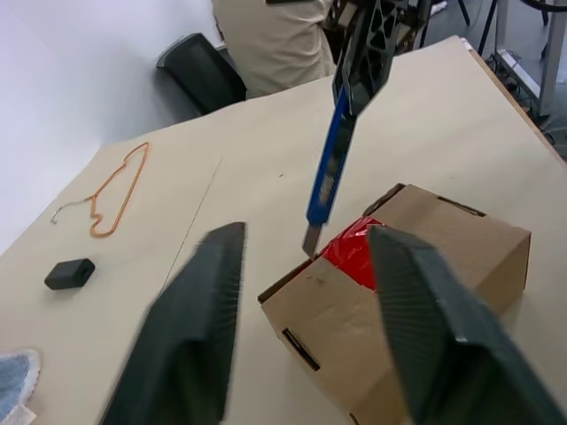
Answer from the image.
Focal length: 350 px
How much is the distance from the point at 42,285 to the point at 375,61 (mm)? Answer in a sentence. A straight line from the point at 42,285 to the point at 375,61 would be 519 millimeters long.
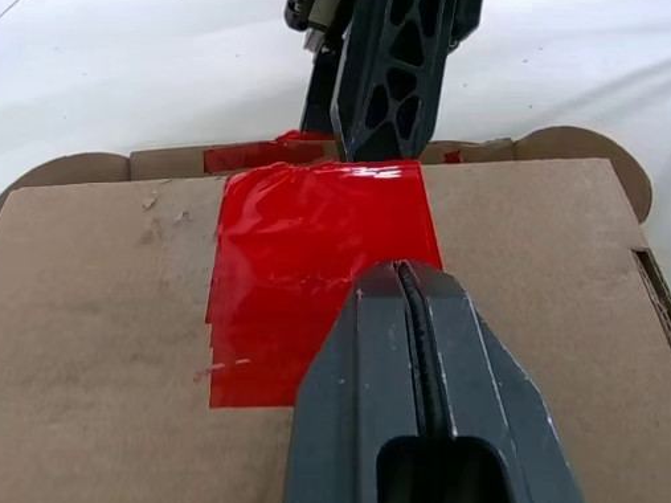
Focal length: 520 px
How much is the distance from the point at 56,317 to the bright red tape at 318,265 (mm)? Answer in a sentence. A straight line from the point at 56,317 to the bright red tape at 318,265 would be 55 millimeters long.
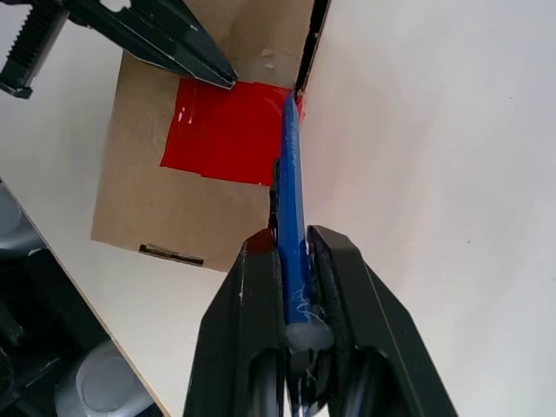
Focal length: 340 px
How much is the distance from the point at 14,188 to the blue cutter at 289,182 (mm)? Answer in a sentence. A straight line from the point at 14,188 to the blue cutter at 289,182 would be 260 millimeters long.
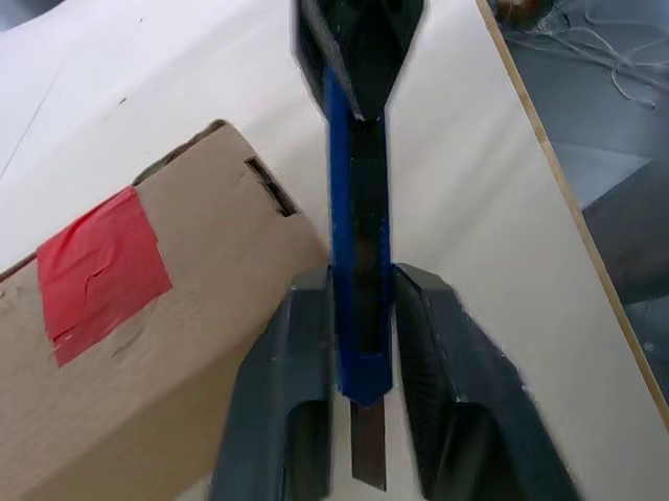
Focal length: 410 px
How much is the distance from the blue cutter at 355,262 to the point at 28,329 (mm)? Answer in a sentence. A straight line from the blue cutter at 355,262 to the point at 28,329 would be 93 millimeters long.
